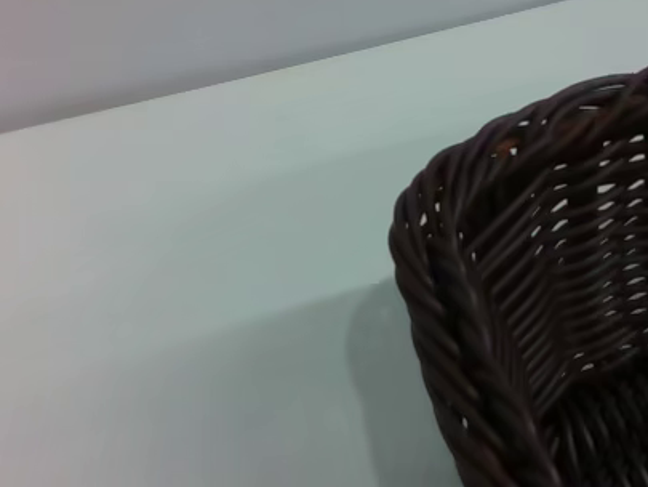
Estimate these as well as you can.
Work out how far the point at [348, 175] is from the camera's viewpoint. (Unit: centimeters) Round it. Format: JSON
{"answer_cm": 42}
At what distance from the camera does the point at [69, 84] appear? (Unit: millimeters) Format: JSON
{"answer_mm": 438}
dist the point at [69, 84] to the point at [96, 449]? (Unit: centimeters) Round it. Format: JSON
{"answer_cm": 18}
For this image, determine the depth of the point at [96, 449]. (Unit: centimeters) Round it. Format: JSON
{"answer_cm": 34}
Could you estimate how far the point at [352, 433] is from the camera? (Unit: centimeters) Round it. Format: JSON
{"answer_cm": 33}
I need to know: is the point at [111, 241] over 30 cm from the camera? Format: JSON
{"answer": true}
